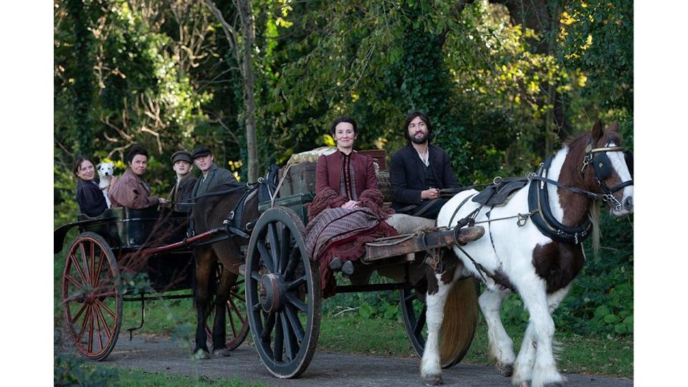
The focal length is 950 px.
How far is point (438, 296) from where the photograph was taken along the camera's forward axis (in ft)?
26.0

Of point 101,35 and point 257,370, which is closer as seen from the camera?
point 257,370

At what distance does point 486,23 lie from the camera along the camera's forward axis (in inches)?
745

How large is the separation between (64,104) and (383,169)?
16.5 meters

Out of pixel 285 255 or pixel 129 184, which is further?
pixel 129 184

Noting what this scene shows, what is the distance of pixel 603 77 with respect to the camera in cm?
1243

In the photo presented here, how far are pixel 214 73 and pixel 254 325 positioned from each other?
17.0 meters

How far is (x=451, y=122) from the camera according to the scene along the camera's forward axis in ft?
49.9

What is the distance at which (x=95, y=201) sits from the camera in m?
10.8

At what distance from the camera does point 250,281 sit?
8633 millimetres

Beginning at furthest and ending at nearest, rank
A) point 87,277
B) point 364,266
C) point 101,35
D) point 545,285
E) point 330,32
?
1. point 101,35
2. point 330,32
3. point 87,277
4. point 364,266
5. point 545,285

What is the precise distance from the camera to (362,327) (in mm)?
12500

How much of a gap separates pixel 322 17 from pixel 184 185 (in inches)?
249

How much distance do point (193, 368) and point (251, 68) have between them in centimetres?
817

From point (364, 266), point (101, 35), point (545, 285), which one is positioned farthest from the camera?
point (101, 35)

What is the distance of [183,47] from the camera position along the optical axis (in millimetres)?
23875

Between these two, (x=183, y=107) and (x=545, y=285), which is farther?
(x=183, y=107)

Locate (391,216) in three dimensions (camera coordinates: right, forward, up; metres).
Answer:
(0.41, 8.19, -0.20)

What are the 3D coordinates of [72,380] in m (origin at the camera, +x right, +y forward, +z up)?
(-1.73, 6.04, -1.19)

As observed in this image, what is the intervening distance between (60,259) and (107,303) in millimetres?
8630

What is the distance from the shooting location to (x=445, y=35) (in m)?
14.9

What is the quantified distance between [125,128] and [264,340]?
1754 cm

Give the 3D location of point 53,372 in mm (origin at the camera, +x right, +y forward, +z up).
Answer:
(-1676, 5453, -1032)
